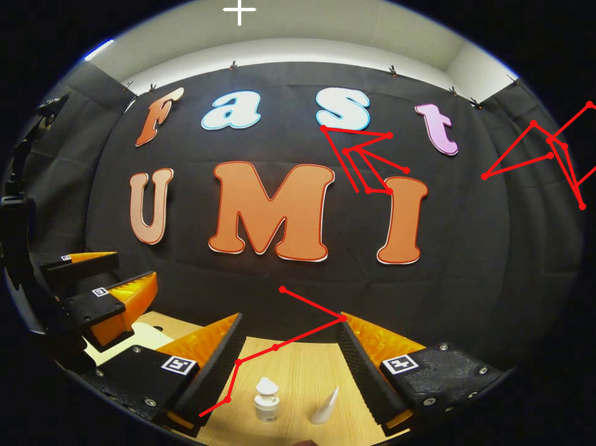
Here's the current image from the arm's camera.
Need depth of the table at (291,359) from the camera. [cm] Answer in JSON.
{"result_cm": 49.8}
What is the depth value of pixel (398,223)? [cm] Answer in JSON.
{"result_cm": 54.8}
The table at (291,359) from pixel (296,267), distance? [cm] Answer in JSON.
{"result_cm": 36.2}
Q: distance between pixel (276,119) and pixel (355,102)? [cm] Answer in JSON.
{"result_cm": 28.7}
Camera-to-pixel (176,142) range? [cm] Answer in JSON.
{"result_cm": 56.8}
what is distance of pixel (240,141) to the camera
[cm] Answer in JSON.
{"result_cm": 56.4}
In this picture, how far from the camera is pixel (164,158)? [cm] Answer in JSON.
{"result_cm": 56.9}
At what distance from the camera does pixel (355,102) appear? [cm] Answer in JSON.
{"result_cm": 54.4}
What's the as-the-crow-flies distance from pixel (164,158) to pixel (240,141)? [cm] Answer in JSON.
{"result_cm": 30.5}
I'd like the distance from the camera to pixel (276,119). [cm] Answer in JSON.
{"result_cm": 55.9}
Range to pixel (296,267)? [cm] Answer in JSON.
{"result_cm": 56.9}
